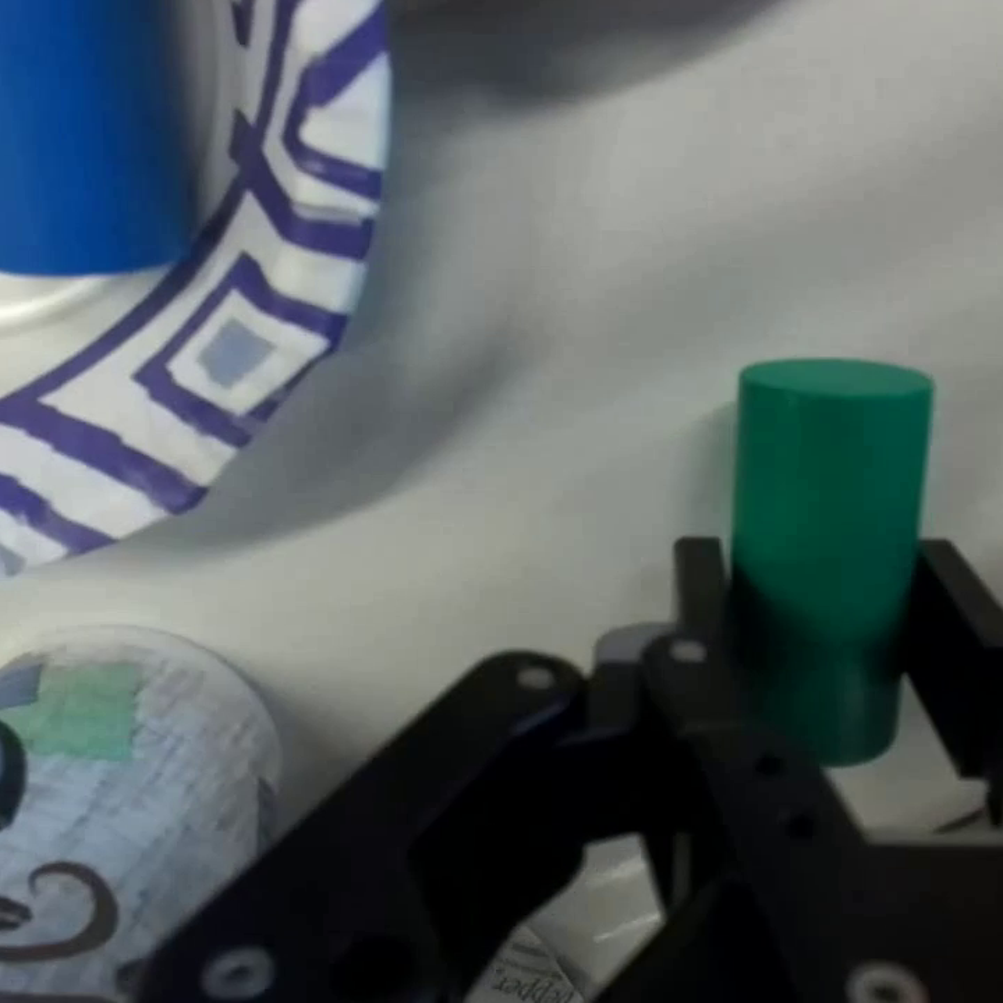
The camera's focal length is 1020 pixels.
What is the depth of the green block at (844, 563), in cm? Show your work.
Real size ≈ 2.8 cm
Edge pixels: (730, 557), (914, 567)
Size in the image = √((914 − 730)² + (567 − 557)²) = 184 px
Distance from the camera = focal length × real size ÷ size in the image = 1020 × 2.8 ÷ 184 = 15.5 cm
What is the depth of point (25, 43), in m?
0.126
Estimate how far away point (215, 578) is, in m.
0.193
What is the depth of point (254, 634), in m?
0.199
